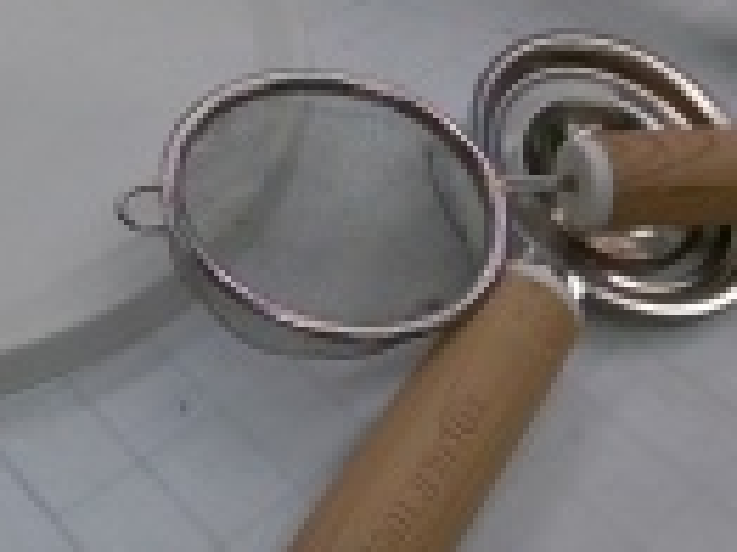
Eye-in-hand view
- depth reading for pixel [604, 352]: 257 mm.
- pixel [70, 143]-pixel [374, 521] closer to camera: Pixel [374, 521].
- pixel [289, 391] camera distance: 240 mm.
